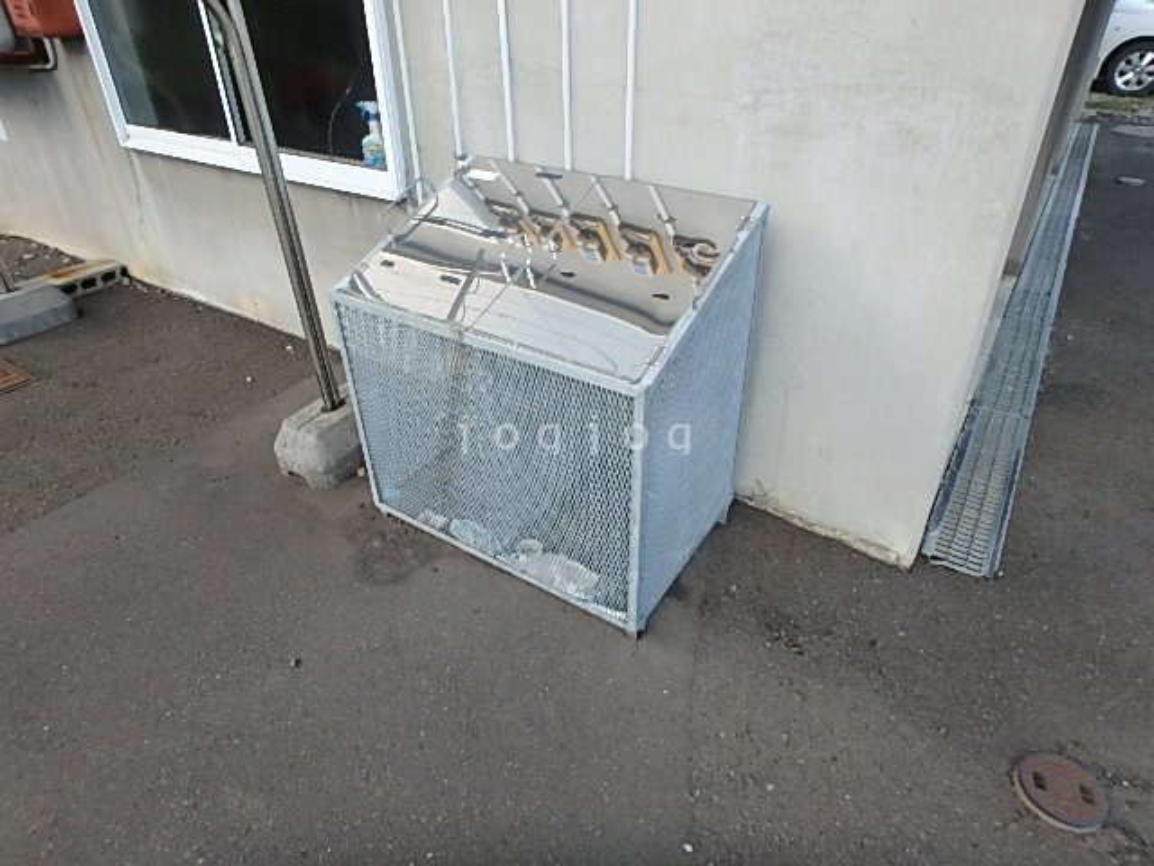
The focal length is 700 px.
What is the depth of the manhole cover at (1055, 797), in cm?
152.0
